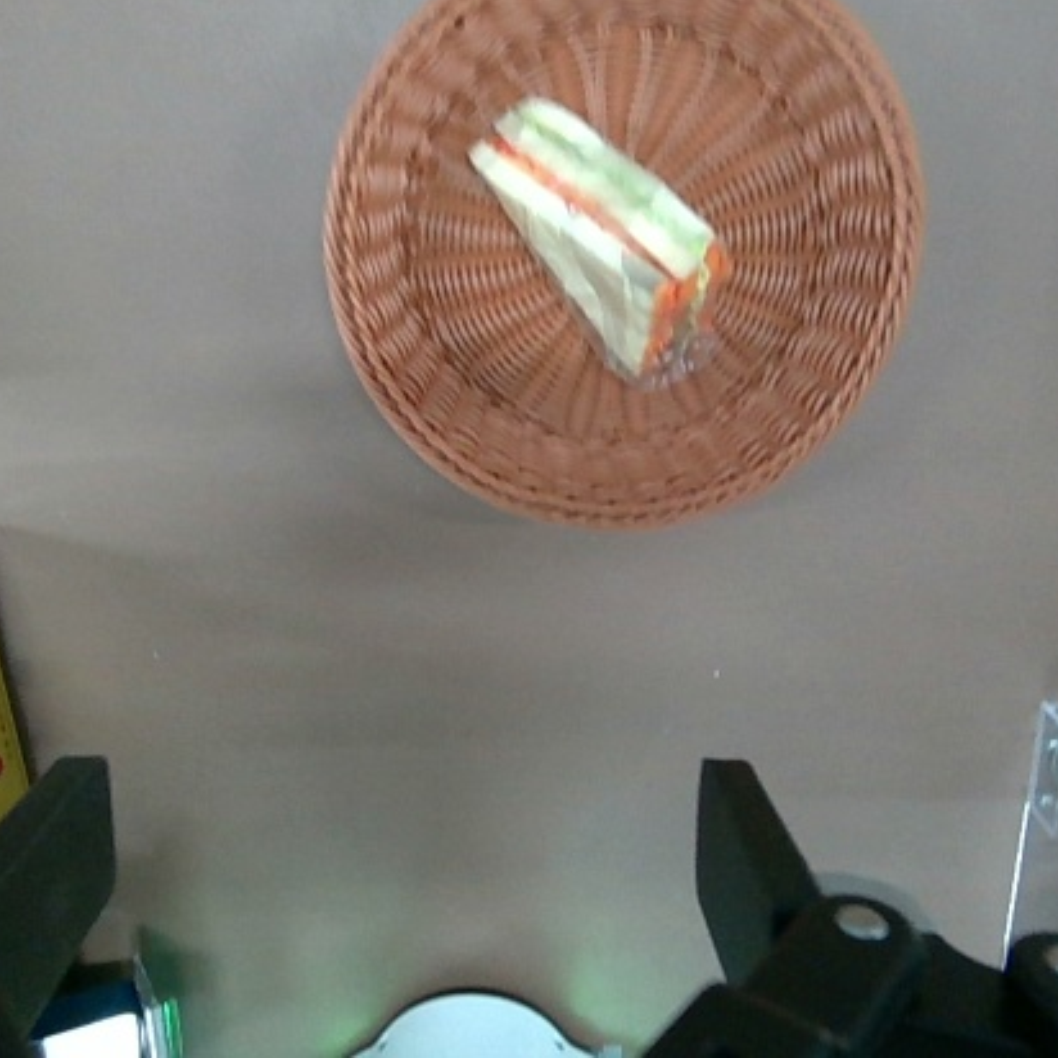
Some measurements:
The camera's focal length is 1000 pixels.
Not the length, the width: how wide is the round reddish-brown basket? around 29.2 centimetres
I want to know how far the round reddish-brown basket is from the camera. around 50.3 centimetres
